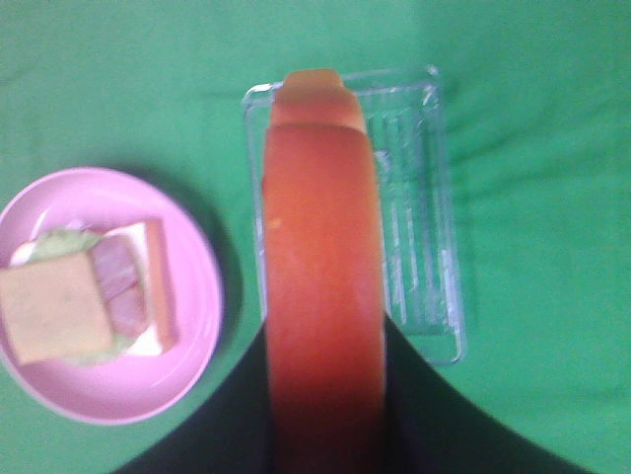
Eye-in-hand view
From the camera's point of view, is pixel (x=11, y=428) more than 110 cm away?
=> No
Tell me the distance from the viewpoint to pixel (x=172, y=319). Give it in cm. Answer in a sentence.
=> I'd say 40.3 cm.
Is the separation between pixel (x=465, y=45) and the camera under 10 cm?
=> No
Camera-to-pixel (x=598, y=386) range in cm? Answer in a sentence.
=> The camera is 34.4 cm from pixel (x=598, y=386).
Compare the depth of pixel (x=356, y=262) and pixel (x=40, y=156); which is closer to the camera? Answer in a sentence.
=> Pixel (x=356, y=262) is the nearer one.
